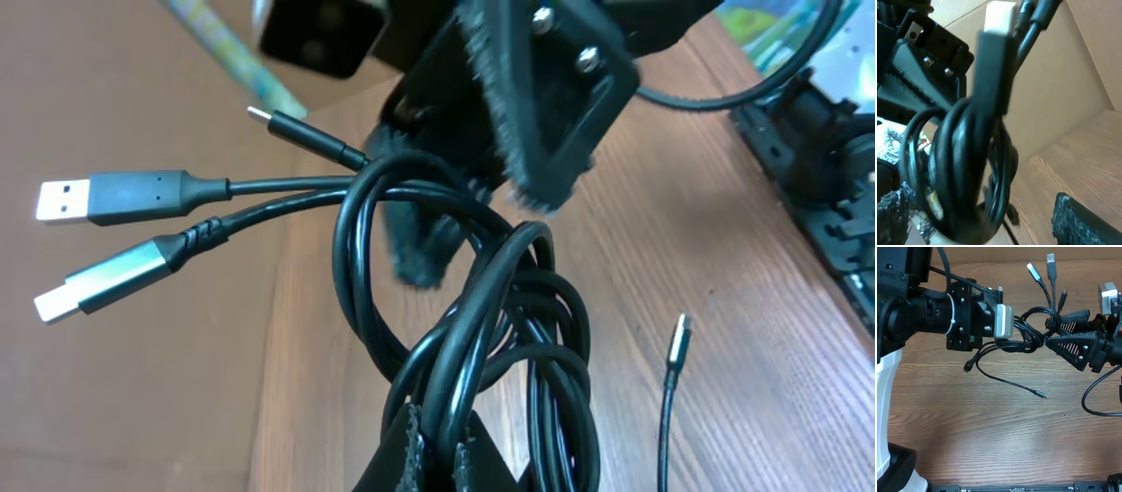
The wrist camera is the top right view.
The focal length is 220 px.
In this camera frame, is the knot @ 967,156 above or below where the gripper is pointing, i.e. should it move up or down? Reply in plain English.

In the wrist camera image, pointing straight at the knot @ 967,156 requires the gripper to move up.

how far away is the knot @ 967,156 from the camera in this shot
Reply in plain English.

The image puts the knot @ 967,156 at a depth of 85 millimeters.

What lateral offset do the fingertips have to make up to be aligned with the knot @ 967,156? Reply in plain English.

The TCP must translate sideways to align with the knot @ 967,156, by 7 millimeters to the left.

